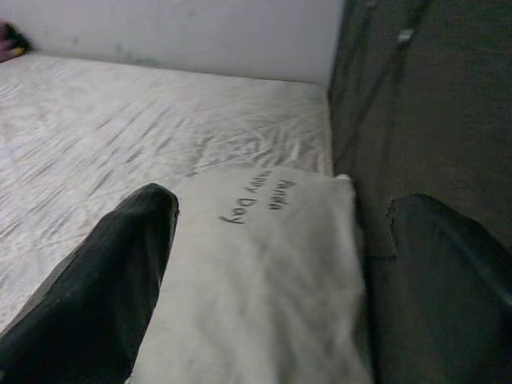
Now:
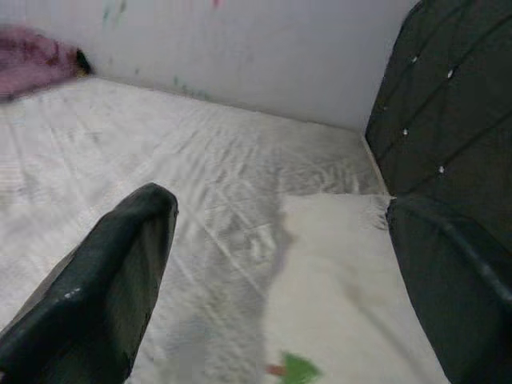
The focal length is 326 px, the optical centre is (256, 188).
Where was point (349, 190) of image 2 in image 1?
[283, 158]
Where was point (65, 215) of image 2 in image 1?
out of view
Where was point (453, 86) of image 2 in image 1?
[375, 16]
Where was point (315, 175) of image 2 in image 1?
[250, 142]
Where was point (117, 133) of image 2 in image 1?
[32, 115]
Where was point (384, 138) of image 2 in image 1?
[335, 91]
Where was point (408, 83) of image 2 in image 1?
[352, 20]
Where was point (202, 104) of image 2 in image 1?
[147, 71]
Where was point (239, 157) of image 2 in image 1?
[165, 129]
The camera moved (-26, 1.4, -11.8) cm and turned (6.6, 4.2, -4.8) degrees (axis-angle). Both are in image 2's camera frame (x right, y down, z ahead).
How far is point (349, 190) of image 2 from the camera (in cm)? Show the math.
In image 1: (283, 158)
Lens distortion: small
Without the rotation = (283, 158) rotated by (-6.6, -4.2, 4.8) degrees = (260, 197)
Disparity in x = 260 - 349 = -89 px
Pixels from centre = 260 - 256 = 4 px
Depth = (focal length · move right - pixels from centre · move ahead) / disparity = (326 · (-26) - 4 · (-11.8)) / (-89) = (-8476 - (-47.2)) / (-89) = -8428.8 / (-89) = 94.7 cm
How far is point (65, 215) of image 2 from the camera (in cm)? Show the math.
In image 1: out of view, so can't triangulate
Depth ≈ 66.6 cm
